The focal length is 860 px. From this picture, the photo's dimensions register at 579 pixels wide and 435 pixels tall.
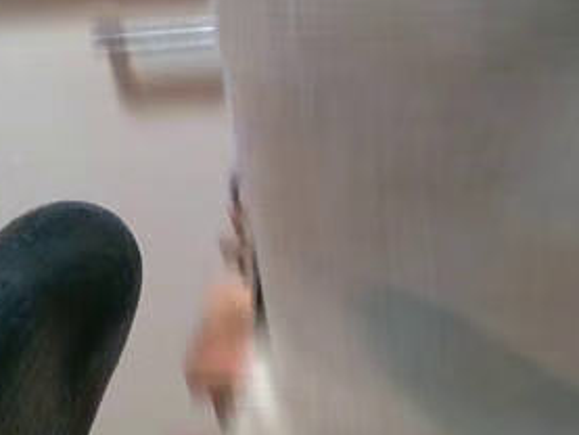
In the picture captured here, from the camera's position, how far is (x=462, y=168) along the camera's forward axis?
119 millimetres

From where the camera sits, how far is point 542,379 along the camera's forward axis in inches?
6.03

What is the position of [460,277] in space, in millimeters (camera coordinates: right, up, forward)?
(27, -9, 132)

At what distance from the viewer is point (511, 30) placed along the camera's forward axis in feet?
0.356

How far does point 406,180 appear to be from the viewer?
121 mm

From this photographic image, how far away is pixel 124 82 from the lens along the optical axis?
682mm

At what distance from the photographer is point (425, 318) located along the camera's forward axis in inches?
5.62

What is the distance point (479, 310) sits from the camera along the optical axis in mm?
137

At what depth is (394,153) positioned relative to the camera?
0.388ft

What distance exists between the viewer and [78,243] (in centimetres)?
9.2
